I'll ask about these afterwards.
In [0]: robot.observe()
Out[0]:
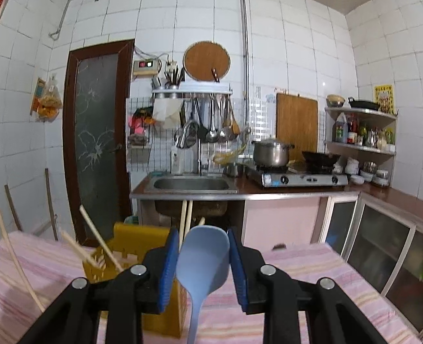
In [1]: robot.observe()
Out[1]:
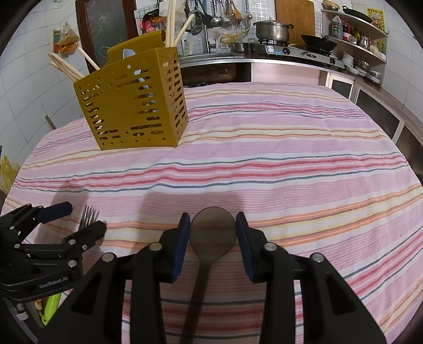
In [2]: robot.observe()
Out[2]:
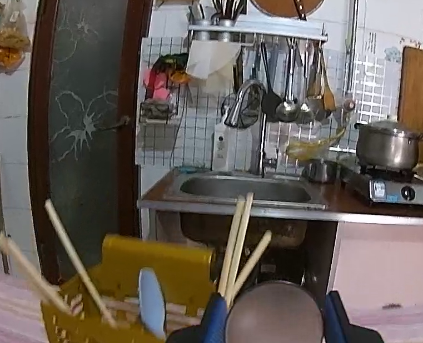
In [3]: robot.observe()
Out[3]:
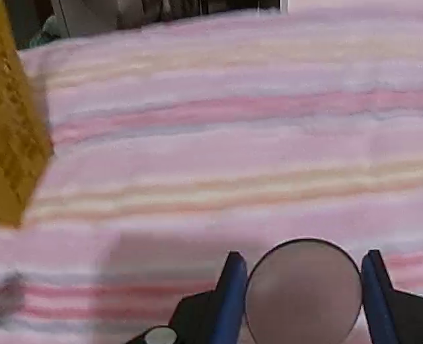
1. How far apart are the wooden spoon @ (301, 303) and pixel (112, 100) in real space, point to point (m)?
0.27 m
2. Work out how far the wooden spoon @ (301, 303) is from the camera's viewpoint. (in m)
0.11 m
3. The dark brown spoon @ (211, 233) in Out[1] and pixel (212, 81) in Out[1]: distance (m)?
1.03 m
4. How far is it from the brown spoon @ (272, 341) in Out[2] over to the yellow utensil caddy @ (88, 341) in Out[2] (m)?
0.19 m
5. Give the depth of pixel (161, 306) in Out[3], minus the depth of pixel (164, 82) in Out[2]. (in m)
-1.29 m
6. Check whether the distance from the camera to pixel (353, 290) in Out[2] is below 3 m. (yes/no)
yes
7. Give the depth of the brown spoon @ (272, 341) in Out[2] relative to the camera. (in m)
0.10 m
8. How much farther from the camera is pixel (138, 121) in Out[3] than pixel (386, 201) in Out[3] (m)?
0.08 m
